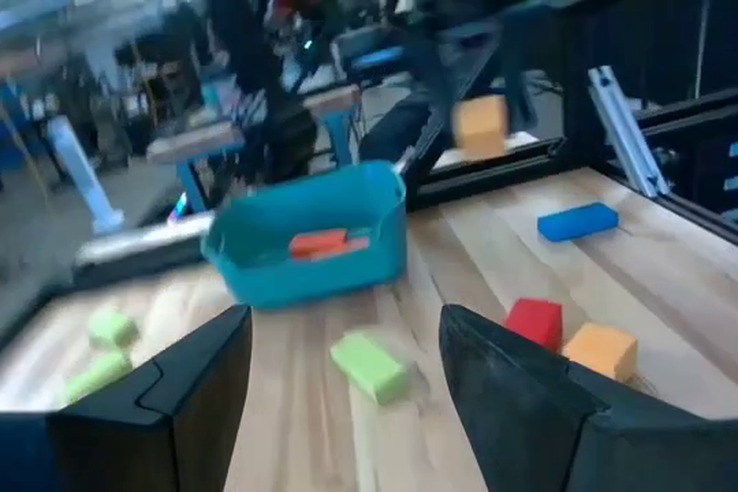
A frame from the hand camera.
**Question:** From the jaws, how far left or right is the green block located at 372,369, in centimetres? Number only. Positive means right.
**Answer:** 3.4

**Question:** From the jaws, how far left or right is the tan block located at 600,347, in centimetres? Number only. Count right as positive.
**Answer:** 16.1

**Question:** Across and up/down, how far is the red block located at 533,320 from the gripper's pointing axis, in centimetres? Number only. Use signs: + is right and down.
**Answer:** 13.7, 8.8

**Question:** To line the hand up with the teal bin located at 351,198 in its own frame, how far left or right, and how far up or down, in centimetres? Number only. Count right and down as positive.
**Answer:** 3.7, 6.5

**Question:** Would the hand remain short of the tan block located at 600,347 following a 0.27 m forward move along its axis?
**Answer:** no

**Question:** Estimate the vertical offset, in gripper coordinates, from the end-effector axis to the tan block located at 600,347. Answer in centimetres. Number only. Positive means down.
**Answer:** 8.7

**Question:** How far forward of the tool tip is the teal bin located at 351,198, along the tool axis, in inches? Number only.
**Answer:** 16.1

